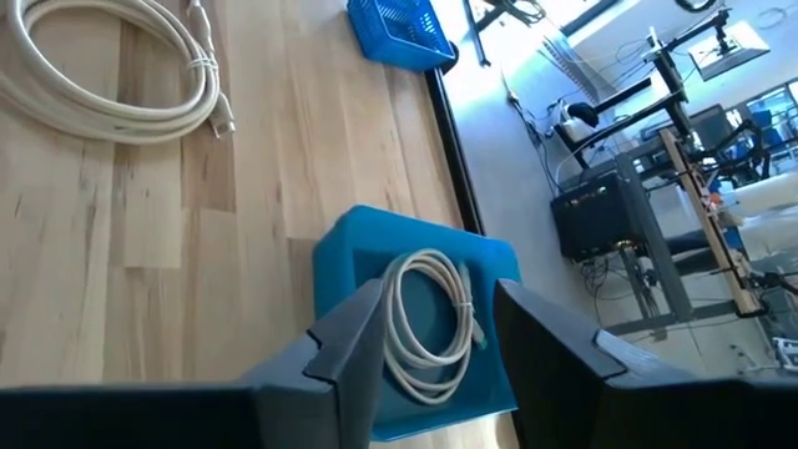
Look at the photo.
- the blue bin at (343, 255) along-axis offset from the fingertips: 8.0in
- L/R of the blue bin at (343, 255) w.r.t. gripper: left
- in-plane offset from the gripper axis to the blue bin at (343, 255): left: 2.4in and down: 3.2in
